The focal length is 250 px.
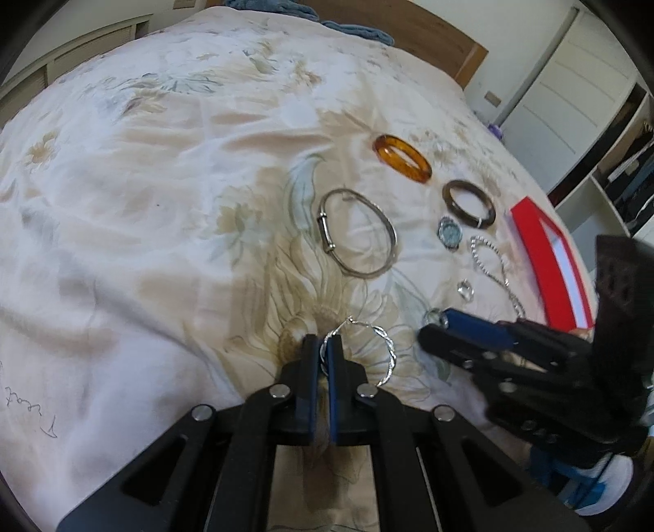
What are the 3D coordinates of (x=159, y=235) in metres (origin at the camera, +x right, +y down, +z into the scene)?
(-0.078, -0.019, 0.099)

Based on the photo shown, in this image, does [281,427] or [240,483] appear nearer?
[240,483]

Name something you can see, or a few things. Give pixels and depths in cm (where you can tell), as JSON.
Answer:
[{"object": "bed", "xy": [164, 205], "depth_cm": 10.9}, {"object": "twisted silver hoop", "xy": [384, 352]}]

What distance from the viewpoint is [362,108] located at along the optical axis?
0.821 feet

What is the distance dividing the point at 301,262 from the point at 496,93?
7.467 feet

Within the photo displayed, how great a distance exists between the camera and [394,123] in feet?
1.00

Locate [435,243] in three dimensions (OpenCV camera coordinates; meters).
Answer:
(0.096, -0.028, 0.199)

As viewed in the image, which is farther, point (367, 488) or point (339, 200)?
point (339, 200)

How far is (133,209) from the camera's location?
102mm

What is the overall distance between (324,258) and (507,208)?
1.131ft

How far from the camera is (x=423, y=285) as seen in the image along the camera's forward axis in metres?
0.17

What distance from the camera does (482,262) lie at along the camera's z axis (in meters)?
0.21

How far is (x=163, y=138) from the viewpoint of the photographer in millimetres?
137

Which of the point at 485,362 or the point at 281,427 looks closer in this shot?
the point at 281,427

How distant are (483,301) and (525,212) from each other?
8.04 inches

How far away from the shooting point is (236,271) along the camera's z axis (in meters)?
0.10

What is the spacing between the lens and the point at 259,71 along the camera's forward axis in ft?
0.90
